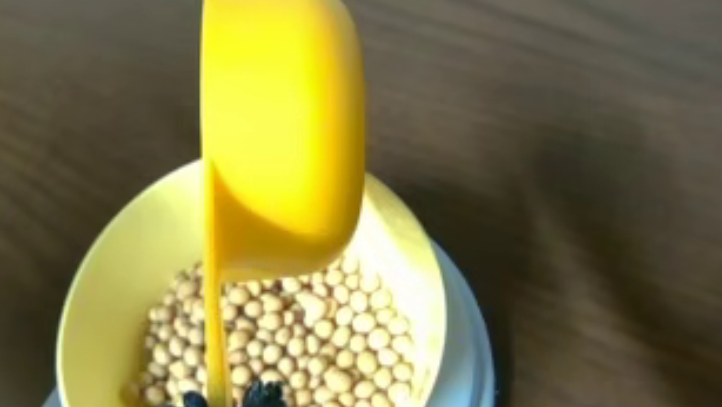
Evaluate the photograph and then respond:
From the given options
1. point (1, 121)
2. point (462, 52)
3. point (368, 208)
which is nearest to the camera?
point (368, 208)

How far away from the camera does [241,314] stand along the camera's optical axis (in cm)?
26.0

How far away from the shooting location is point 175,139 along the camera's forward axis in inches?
14.62

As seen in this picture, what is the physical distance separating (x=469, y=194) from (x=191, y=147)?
0.133m

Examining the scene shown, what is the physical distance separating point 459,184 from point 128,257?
0.478ft

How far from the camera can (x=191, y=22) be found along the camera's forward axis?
0.412m

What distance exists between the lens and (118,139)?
0.378m

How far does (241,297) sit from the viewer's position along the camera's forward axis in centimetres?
26.3

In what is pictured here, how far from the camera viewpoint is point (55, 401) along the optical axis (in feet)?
0.930

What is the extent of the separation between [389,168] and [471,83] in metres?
0.055

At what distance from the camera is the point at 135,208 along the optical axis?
0.815ft

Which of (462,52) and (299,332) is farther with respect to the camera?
(462,52)

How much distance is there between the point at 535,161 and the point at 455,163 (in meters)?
0.031

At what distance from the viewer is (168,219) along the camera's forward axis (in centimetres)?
25.7

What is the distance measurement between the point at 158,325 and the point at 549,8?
0.766ft

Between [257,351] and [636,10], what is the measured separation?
0.232m

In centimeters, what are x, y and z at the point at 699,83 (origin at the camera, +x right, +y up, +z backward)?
(13.4, 4.9, -34.0)

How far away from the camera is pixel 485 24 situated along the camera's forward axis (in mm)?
374

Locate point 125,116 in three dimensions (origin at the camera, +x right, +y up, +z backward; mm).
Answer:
(-123, 46, -386)

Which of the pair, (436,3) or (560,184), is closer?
(560,184)

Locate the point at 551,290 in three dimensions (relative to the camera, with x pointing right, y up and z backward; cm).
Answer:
(6.8, -3.2, -30.3)

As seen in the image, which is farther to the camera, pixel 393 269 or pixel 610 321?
pixel 610 321

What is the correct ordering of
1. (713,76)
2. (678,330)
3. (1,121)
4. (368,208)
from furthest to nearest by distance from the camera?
(1,121), (713,76), (678,330), (368,208)
